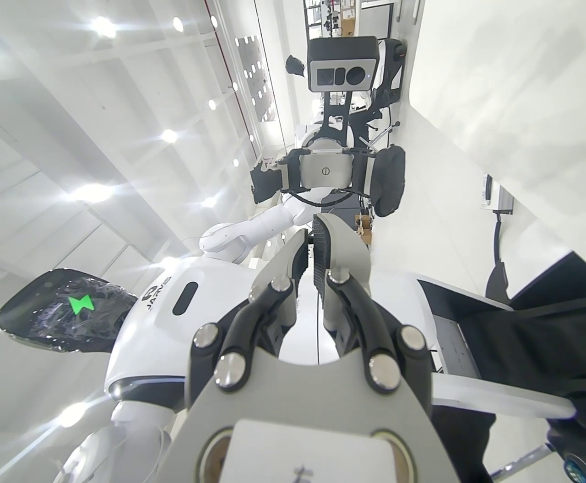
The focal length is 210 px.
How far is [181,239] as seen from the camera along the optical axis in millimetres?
4700

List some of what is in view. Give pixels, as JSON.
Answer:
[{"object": "thin black zip tie", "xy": [318, 338]}]

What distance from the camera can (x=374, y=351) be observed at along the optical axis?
62 millimetres

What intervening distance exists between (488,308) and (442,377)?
342 mm

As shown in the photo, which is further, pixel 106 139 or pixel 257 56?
pixel 257 56

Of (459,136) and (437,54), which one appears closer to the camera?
(459,136)

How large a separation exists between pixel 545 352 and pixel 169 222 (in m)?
5.34

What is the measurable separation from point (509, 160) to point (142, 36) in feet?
19.56

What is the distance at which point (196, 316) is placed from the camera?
0.39 m

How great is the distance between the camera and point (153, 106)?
400.0 centimetres

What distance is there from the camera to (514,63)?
24.1cm

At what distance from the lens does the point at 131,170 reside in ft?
12.20

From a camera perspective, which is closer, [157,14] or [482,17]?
[482,17]

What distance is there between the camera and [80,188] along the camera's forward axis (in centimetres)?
316.9

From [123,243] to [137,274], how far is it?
706 mm

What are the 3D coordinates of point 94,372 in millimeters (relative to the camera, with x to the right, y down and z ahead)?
(-3251, 2218, 3064)

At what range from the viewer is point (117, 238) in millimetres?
3750

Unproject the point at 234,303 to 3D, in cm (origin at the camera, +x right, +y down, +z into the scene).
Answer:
(-15.1, 15.5, 40.3)
